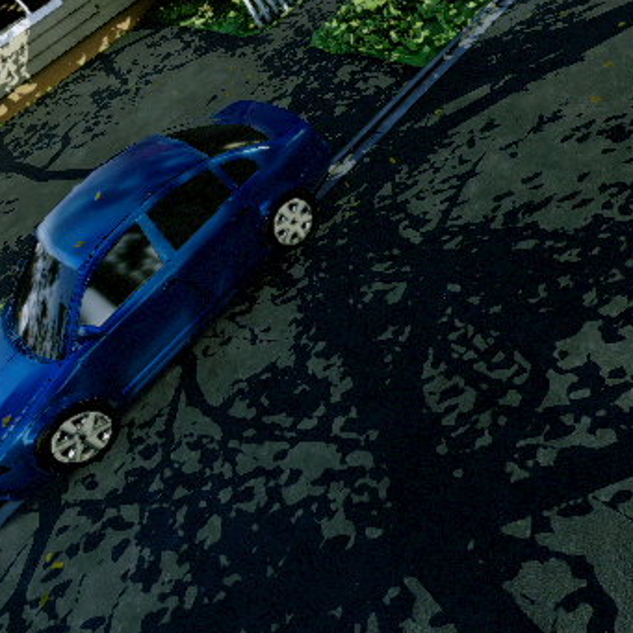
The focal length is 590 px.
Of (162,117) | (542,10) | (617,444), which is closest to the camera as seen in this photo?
(617,444)

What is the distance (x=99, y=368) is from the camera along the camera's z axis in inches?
222

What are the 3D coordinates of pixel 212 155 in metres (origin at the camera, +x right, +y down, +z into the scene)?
(-1.03, -1.70, 6.32)

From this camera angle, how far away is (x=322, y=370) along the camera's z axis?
5.32 metres

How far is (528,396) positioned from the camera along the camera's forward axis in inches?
166

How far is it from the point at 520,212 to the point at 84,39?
37.5 ft

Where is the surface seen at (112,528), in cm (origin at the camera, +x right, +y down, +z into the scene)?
(-160, 170, 544)

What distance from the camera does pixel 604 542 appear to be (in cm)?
345

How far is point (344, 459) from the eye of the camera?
15.4ft

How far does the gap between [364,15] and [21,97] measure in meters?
7.72

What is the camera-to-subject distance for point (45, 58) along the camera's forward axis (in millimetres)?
12824

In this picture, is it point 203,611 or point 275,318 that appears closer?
point 203,611

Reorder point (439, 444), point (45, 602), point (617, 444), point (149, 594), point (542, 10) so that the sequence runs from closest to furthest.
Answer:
point (617, 444) < point (439, 444) < point (149, 594) < point (45, 602) < point (542, 10)

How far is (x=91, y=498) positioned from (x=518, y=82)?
239 inches

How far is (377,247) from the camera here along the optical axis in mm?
5912

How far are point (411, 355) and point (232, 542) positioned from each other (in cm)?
193

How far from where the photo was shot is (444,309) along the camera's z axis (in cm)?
505

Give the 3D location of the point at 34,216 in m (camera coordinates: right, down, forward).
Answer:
(-4.09, -1.56, 9.64)

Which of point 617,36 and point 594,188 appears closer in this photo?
point 594,188

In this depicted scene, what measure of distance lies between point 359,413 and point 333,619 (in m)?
1.44

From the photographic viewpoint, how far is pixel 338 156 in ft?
23.4

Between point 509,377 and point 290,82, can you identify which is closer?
point 509,377

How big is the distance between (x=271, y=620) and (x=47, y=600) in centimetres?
208
